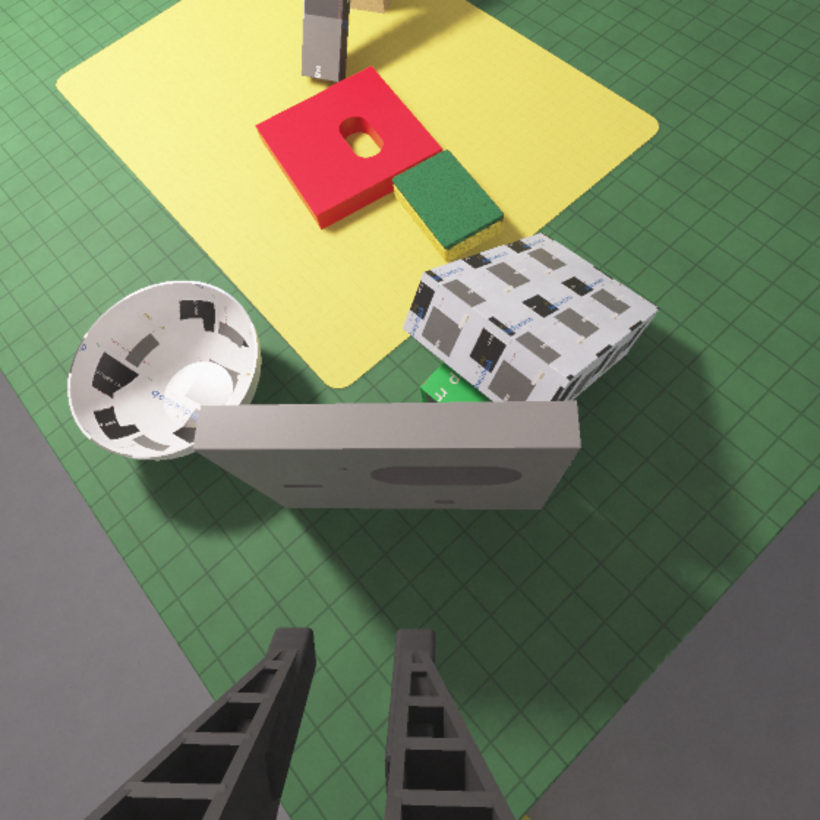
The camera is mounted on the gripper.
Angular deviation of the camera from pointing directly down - 22°
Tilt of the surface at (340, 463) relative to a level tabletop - 90°
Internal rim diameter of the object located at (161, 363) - 6.1 in
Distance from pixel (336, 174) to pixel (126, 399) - 11.7 in
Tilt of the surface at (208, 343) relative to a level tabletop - 40°
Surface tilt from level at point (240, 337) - 52°
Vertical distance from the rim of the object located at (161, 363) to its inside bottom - 2.5 in
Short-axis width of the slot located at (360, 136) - 1.3 in
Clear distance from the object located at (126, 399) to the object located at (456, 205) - 7.4 in
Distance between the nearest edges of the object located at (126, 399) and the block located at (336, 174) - 5.2 in
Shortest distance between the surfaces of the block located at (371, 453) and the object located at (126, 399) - 1.7 in
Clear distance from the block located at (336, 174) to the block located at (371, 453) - 10.2 in
